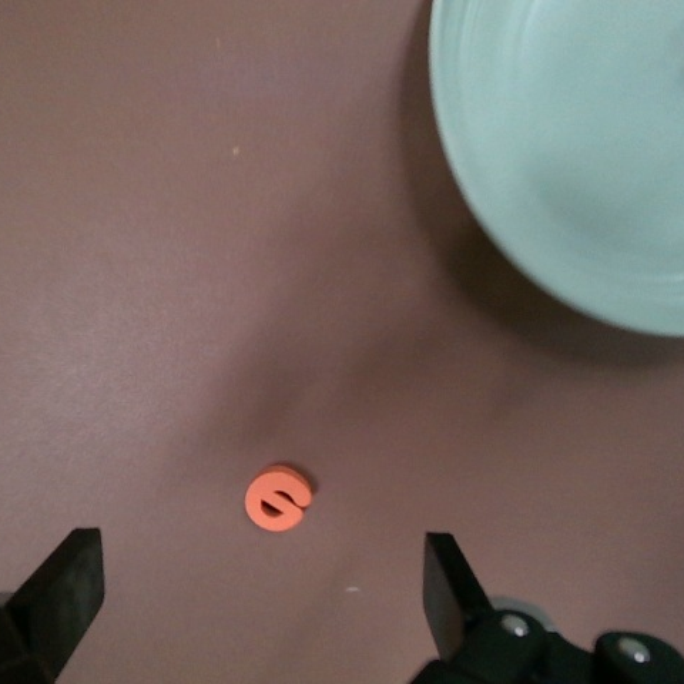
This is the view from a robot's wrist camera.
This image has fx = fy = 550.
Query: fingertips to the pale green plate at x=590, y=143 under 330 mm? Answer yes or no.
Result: Yes.
